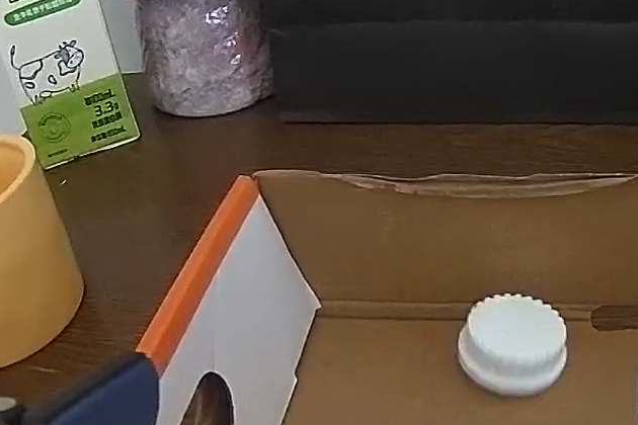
Query: To move the white ribbed-lid jar farther from the frame's centre, would a right or left pan of the camera help?
Result: left
Query: In the picture, is moving to the white ribbed-lid jar from the centre a move away from or towards the left edge?
Result: away from
